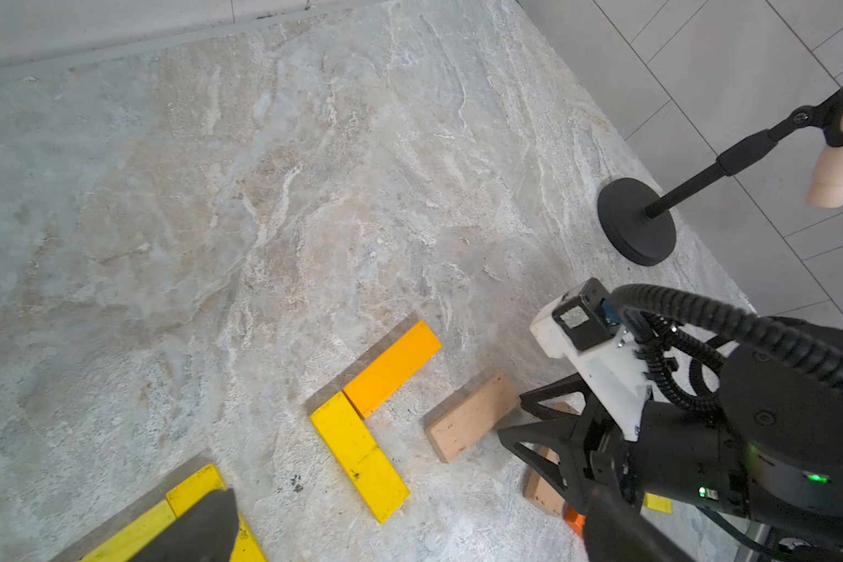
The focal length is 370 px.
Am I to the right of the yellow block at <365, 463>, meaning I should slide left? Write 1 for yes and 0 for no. 1
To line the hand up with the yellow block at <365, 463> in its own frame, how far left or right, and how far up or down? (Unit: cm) Left 3.3 centimeters and down 13.8 centimeters.
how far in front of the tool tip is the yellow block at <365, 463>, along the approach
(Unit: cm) Roughly 12.4 centimeters.
